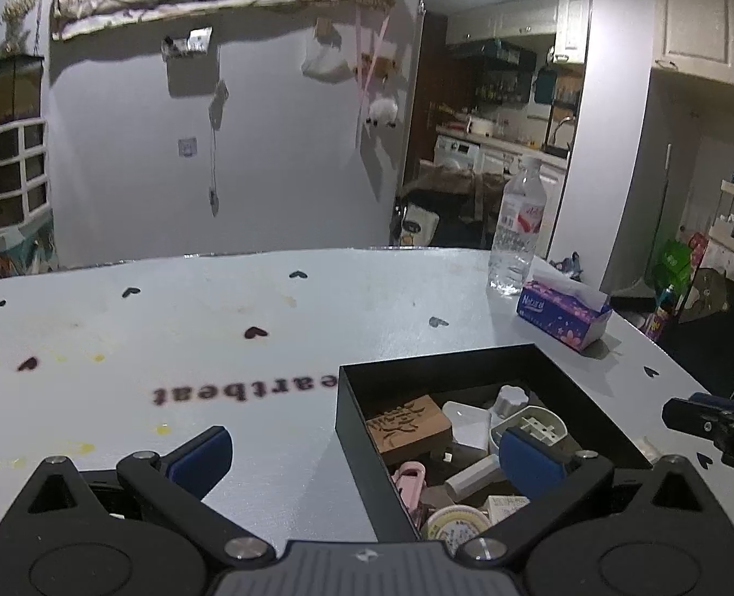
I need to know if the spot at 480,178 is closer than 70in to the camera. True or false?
true

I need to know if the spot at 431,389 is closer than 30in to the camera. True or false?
true

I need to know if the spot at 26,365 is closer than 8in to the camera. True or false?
false

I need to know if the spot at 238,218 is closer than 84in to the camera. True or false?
true

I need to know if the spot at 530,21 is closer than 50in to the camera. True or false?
false

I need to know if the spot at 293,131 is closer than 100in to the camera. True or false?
true

